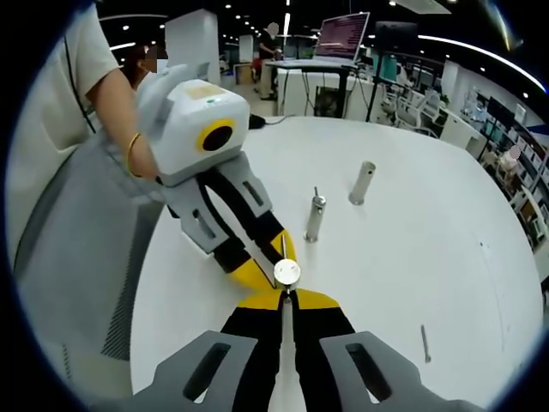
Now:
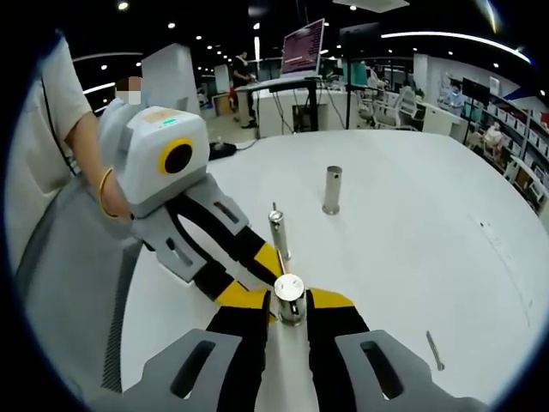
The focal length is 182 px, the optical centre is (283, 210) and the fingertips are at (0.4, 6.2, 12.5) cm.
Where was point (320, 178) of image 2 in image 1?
[350, 169]
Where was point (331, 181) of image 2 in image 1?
[363, 175]
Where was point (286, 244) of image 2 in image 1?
[319, 227]
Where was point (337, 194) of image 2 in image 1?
[366, 187]
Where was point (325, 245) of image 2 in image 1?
[349, 232]
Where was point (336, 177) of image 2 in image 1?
[370, 173]
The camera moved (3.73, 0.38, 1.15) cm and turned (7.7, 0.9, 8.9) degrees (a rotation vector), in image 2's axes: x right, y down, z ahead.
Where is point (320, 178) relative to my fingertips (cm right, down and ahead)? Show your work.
Match in image 1: (350, 169)
Lens distortion: too large to triangulate
Depth by eye ~ 31.7 cm
Right of the camera ~ 6.6 cm
Down from the camera ~ -5.7 cm
From the fingertips = (right, down, depth) - fingertips = (6.6, -5.7, 31.7) - (0.4, 6.2, 12.5) = (6.2, -11.9, 19.2) cm
Between the fingers? no
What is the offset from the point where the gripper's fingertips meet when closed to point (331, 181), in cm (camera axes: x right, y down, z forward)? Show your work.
Match in image 1: (363, 175)
Lens distortion: too large to triangulate
Depth by eye ~ 21.4 cm
Right of the camera ~ 5.9 cm
Down from the camera ~ -3.4 cm
From the fingertips = (right, down, depth) - fingertips = (5.9, -3.4, 21.4) - (0.4, 6.2, 12.5) = (5.5, -9.6, 8.9) cm
Between the fingers? no
